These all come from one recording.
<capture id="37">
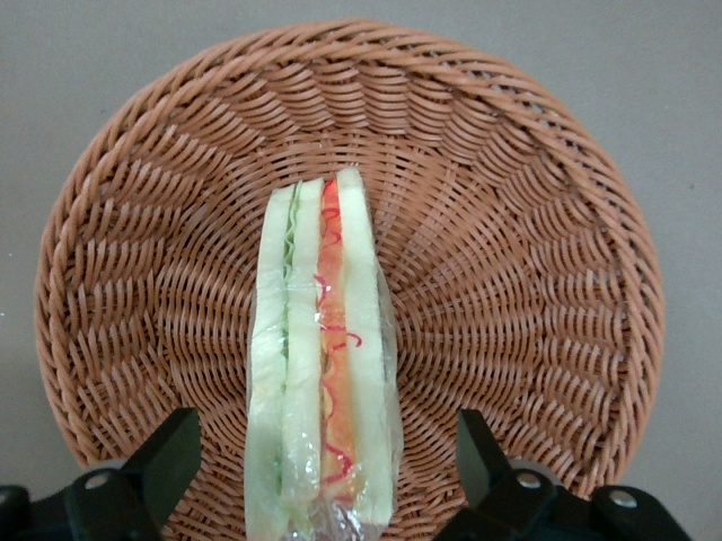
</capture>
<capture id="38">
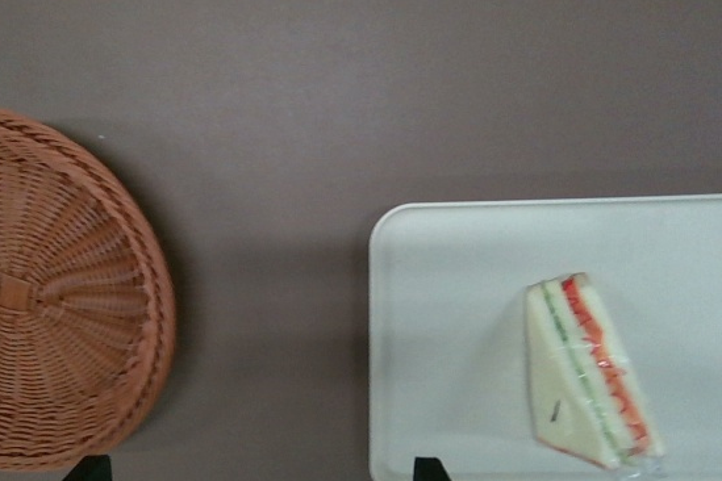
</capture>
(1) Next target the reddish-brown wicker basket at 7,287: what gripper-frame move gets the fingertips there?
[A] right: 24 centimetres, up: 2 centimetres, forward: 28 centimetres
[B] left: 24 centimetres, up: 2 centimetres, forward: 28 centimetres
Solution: B
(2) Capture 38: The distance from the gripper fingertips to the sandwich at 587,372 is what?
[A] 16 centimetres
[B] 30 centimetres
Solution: B
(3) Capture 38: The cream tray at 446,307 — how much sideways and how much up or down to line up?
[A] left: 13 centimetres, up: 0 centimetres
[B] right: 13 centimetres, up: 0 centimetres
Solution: B
